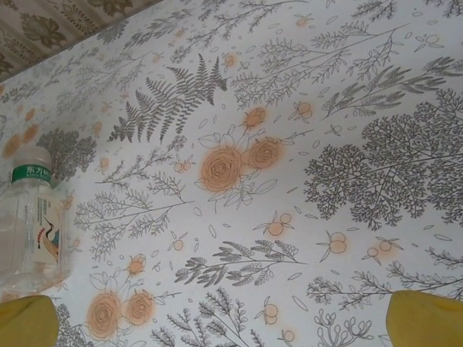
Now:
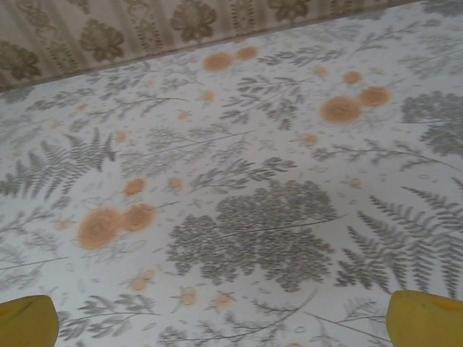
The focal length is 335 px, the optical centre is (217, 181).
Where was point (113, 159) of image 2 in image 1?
[224, 88]
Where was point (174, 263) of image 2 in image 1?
[316, 204]
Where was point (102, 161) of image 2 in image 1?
[212, 91]
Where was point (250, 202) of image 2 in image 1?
[410, 123]
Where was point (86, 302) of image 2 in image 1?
[220, 249]
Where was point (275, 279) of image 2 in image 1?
[459, 223]
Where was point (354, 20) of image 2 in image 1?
out of view
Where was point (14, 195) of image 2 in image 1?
[129, 139]
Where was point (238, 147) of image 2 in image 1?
[385, 51]
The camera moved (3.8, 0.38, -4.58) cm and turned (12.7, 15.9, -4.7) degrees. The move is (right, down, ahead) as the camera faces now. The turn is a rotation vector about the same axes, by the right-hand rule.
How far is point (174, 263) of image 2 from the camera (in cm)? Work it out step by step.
In image 1: (316, 204)
Lens distortion: small
Without the rotation = (316, 204) rotated by (-12.7, -15.9, 4.7) degrees = (217, 283)
Shift in x = 217 − 174 = 43 px
Pixels from centre = 217 − 217 = 0 px
Depth = (focal length × move right − pixels from centre × move ahead) / shift = (335 × 3.8 − 0 × (-4.58)) / 43 = (1273 − 0) / 43 = 1273 / 43 = 29.6 cm
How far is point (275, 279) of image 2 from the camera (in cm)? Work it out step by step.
In image 1: (459, 223)
Lens distortion: small
Without the rotation = (459, 223) rotated by (-12.7, -15.9, 4.7) degrees = (341, 305)
Shift in x = 341 − 275 = 66 px
Pixels from centre = 341 − 217 = 124 px
Depth = (focal length × move right − pixels from centre × move ahead) / shift = (335 × 3.8 − 124 × (-4.58)) / 66 = (1273 − (-567.92)) / 66 = 1840.92 / 66 = 27.9 cm
